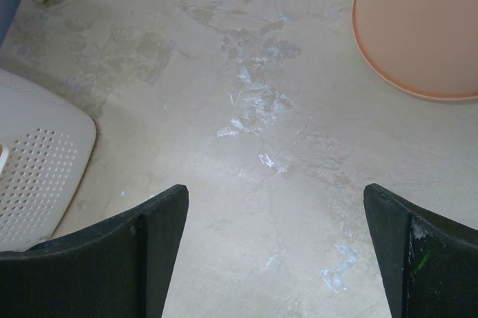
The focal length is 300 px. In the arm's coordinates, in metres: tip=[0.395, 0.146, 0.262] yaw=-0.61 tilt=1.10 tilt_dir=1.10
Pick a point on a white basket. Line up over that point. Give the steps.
White basket: at (41, 129)
Where the gripper would land: (327, 204)
Gap right in the image ≈ -0.379 m
Gap up in the image ≈ 0.104 m
Image right, in the arm's axes = (cos(yaw), sin(yaw)) = (cos(-0.61), sin(-0.61)) = (0.820, -0.573)
Image up, in the arm's axes = (-sin(yaw), cos(yaw)) = (0.573, 0.820)
Move = gap right × image right + gap up × image up = -0.379 × (0.820, -0.573) + 0.104 × (0.573, 0.820) = (-0.251, 0.302) m
Target = tip + move = (0.395, 0.146) + (-0.251, 0.302) = (0.144, 0.448) m
Distance to move = √((-0.251)² + 0.302²) = 0.393 m
Lined up before moving (within 0.02 m)? 0.393 ≥ 0.02, so no
